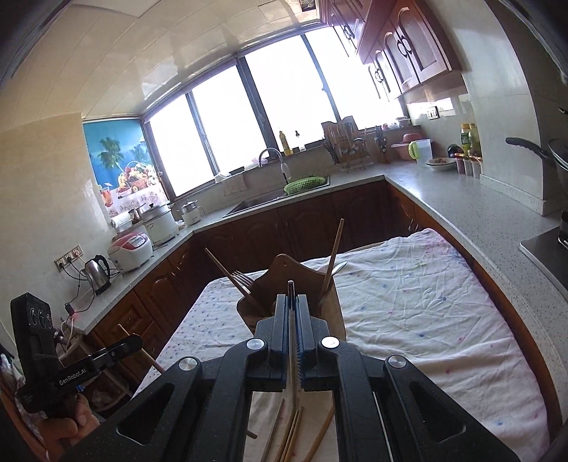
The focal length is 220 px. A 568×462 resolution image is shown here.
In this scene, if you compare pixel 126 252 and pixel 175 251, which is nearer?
pixel 126 252

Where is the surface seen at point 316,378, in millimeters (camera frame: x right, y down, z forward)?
(9, 46, 64)

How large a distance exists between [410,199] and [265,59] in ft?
6.138

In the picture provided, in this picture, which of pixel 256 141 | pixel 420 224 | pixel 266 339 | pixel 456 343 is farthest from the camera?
pixel 256 141

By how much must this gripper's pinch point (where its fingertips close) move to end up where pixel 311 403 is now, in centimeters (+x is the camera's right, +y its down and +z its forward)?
(3.3, 20.3, 13.5)

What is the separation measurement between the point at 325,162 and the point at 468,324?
5.336ft

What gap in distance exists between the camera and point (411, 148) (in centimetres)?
102.3

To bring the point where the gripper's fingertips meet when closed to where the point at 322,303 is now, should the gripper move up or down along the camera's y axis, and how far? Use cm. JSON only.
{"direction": "down", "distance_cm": 3.9}

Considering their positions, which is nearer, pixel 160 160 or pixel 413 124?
pixel 413 124

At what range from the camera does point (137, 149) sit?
1.808 meters

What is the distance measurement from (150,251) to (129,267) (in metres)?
0.186

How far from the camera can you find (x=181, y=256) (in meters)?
1.426

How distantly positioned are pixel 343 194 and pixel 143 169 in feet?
6.756

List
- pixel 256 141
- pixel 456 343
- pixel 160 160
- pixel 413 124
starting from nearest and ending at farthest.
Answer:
pixel 456 343 → pixel 413 124 → pixel 256 141 → pixel 160 160

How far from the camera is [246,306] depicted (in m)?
0.340

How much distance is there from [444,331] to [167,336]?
137.3 cm

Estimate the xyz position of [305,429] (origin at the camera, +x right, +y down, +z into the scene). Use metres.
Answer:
(0.024, 0.260, 0.224)

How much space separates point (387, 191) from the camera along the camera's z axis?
1193 mm

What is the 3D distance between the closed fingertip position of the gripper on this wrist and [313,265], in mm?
496

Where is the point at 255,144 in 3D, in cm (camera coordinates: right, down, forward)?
(-32.1, -95.4, 192.6)

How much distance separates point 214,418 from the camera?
40 mm

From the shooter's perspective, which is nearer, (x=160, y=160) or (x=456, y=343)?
(x=456, y=343)

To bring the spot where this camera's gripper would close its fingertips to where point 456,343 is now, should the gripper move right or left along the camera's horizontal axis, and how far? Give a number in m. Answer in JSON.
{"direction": "right", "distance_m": 0.266}

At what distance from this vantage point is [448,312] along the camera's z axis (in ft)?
1.002

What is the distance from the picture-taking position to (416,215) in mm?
780

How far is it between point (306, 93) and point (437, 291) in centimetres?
193.3

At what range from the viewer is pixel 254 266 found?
1.610 metres
